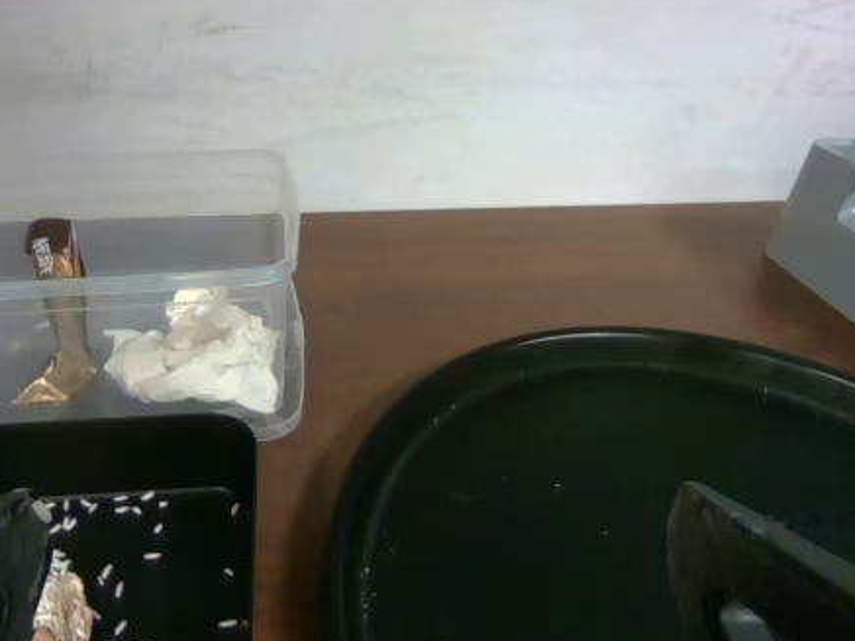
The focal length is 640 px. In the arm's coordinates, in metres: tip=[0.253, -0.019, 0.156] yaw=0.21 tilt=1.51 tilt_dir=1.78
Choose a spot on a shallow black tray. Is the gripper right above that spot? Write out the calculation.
Shallow black tray: at (524, 463)
Spot straight below the gripper: below the picture
Offset right in the picture ≈ 0.091 m
Offset up in the picture ≈ 0.182 m
Picture right, in the arm's axes = (cos(yaw), sin(yaw)) = (cos(0.21), sin(0.21)) = (0.978, 0.208)
Picture up, in the arm's axes = (-sin(yaw), cos(yaw)) = (-0.208, 0.978)
Move = offset right × picture right + offset up × picture up = 0.091 × (0.978, 0.208) + 0.182 × (-0.208, 0.978) = (0.051, 0.197) m
New position = tip + move = (0.253, -0.019) + (0.051, 0.197) = (0.304, 0.178) m
Distance to move = √(0.051² + 0.197²) = 0.203 m
Lined up (within 0.02 m)? 0.203 ≥ 0.02, so no
